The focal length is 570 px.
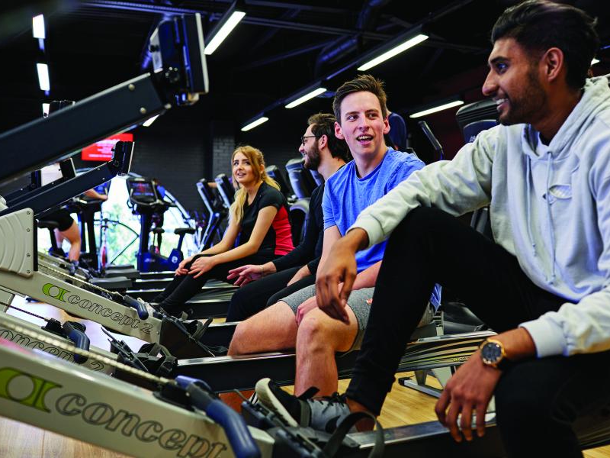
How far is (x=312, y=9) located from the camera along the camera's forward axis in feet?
26.6

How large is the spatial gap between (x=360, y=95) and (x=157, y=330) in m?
1.54

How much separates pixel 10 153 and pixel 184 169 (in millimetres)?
11514

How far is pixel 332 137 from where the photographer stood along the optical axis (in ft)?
9.78

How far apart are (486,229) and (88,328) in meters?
2.92

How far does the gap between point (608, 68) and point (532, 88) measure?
960 centimetres

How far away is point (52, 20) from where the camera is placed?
9.19 metres

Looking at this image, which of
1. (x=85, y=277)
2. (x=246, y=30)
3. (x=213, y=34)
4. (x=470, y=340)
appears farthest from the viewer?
(x=246, y=30)

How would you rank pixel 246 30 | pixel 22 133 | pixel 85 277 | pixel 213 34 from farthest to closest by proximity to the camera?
pixel 246 30
pixel 213 34
pixel 85 277
pixel 22 133

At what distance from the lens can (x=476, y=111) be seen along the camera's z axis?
2426mm

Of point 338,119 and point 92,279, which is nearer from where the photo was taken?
point 338,119

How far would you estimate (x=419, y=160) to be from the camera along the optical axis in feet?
7.14

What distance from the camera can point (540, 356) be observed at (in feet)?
3.25

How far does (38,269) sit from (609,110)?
2.61m

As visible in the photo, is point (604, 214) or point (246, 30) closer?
point (604, 214)

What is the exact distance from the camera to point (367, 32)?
8.65 meters

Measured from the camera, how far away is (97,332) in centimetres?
402

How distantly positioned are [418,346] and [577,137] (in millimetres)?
1060

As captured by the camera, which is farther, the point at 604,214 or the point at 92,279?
the point at 92,279

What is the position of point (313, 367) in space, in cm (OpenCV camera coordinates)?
(2, 42, 172)

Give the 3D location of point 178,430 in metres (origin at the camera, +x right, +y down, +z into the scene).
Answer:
(-0.23, 0.37, 1.05)

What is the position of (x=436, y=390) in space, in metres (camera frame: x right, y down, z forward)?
(0.59, 0.73, 2.53)

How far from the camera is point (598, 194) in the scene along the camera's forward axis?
3.57 feet
